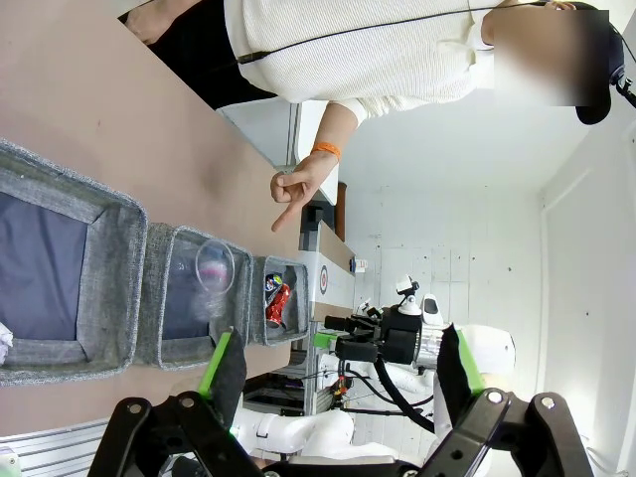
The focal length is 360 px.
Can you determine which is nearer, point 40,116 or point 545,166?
point 40,116

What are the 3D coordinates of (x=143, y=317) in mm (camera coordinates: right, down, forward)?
(-262, 109, 480)

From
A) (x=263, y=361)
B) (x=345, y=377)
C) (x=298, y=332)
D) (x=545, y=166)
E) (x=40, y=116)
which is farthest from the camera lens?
(x=545, y=166)

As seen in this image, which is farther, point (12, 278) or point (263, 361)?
point (263, 361)

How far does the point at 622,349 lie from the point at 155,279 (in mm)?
2489

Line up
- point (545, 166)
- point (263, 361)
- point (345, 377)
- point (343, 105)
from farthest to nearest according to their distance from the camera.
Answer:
1. point (545, 166)
2. point (345, 377)
3. point (263, 361)
4. point (343, 105)

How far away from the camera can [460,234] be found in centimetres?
345.8

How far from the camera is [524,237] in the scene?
326.1cm

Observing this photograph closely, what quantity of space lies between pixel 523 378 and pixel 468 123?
2453mm

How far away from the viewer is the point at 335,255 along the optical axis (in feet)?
7.978

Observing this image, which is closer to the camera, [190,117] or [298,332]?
[190,117]

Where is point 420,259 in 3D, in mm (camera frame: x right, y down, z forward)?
(989, 167, 3518)

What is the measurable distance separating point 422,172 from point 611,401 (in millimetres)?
2561

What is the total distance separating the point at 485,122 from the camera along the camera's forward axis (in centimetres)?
234.0

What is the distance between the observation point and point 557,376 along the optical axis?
251.2 centimetres

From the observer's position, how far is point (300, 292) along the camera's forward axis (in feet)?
3.511

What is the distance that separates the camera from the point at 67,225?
38.5 centimetres

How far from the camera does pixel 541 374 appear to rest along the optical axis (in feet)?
9.447

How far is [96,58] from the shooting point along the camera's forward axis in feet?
1.320

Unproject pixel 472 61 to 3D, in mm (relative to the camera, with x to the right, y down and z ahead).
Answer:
(295, -357, 604)

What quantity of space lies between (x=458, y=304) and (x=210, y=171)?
10.314 ft

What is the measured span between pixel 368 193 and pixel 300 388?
225.3 centimetres

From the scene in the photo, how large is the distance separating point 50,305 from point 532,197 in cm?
391.2
